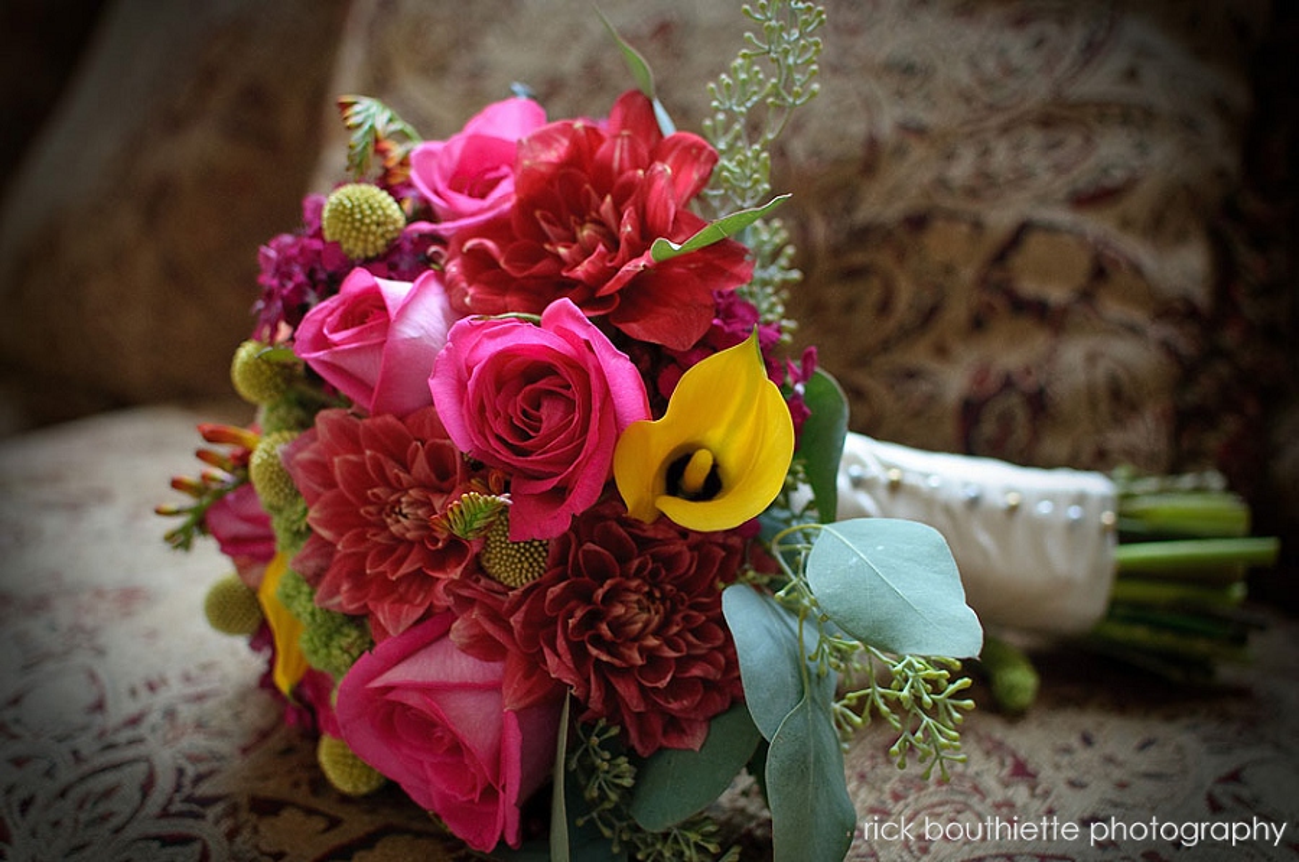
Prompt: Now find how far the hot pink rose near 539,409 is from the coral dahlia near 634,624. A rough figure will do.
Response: 64 millimeters

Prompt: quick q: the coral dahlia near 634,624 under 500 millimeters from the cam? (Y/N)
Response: Y

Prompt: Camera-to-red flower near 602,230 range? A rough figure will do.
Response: 328 millimeters

